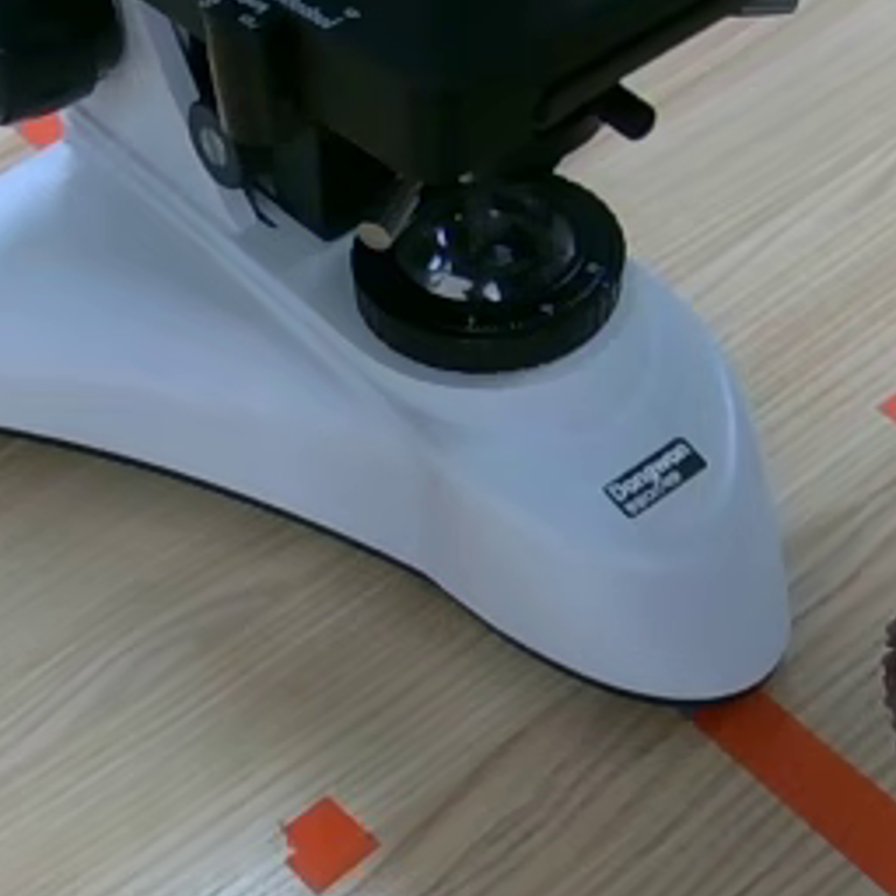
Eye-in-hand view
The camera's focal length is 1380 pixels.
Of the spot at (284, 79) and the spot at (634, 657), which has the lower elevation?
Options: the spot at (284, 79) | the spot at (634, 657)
the spot at (634, 657)
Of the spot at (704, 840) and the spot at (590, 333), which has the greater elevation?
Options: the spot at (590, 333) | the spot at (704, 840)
the spot at (590, 333)
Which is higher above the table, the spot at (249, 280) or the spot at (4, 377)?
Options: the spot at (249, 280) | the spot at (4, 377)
the spot at (249, 280)
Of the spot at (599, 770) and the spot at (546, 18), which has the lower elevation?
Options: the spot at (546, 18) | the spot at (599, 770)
the spot at (599, 770)
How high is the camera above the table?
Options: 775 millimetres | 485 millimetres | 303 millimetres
303 millimetres
